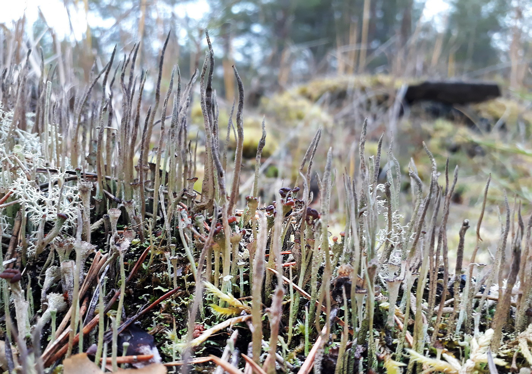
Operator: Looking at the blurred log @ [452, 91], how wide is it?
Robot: 2.0 inches
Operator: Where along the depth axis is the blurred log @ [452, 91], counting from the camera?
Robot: 40.0 inches
